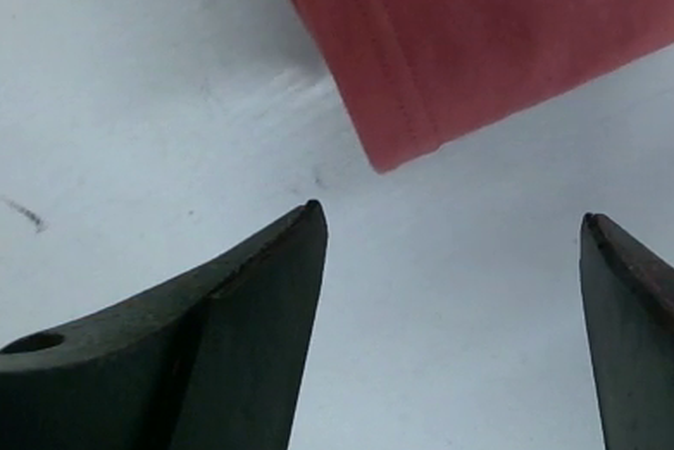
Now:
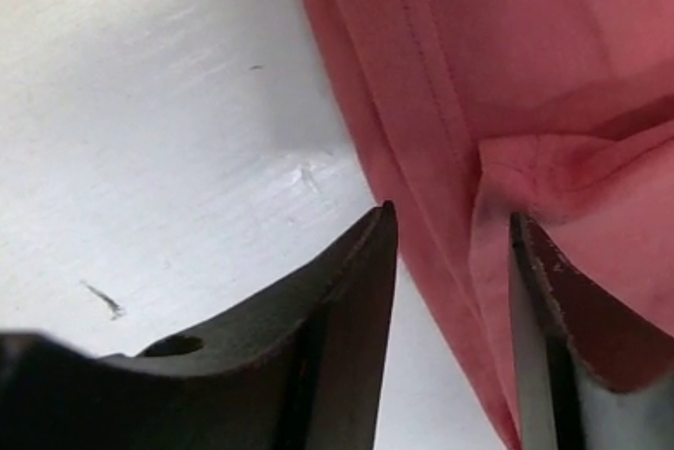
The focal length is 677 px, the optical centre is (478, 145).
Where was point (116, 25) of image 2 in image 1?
out of view
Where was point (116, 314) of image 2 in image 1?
[39, 227]
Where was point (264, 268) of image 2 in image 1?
[177, 182]
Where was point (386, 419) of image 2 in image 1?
[317, 323]
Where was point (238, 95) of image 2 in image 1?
[125, 13]
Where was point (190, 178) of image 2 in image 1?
[90, 96]
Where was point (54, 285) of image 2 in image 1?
out of view
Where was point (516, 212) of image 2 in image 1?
moved
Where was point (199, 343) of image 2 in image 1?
on the gripper
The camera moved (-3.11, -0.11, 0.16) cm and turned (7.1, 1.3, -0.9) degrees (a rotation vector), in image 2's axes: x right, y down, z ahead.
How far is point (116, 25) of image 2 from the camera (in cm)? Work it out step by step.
Match in image 1: out of view, so can't triangulate
Estimated depth ≈ 14.7 cm
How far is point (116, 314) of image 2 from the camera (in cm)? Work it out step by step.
Match in image 1: (39, 227)
Lens distortion: small
With the camera's turn undone = (39, 227) rotated by (-7.1, -1.3, 0.9) degrees = (5, 308)
Parallax in x = 5 - 116 = -111 px
Pixels from centre = 5 - 478 = -473 px
Depth = (focal length * move right - pixels from centre * move ahead) / parallax = (677 * (-3.11) - (-473) * 0.16) / (-111) = (-2105.47 - (-75.68)) / (-111) = -2029.79 / (-111) = 18.3 cm
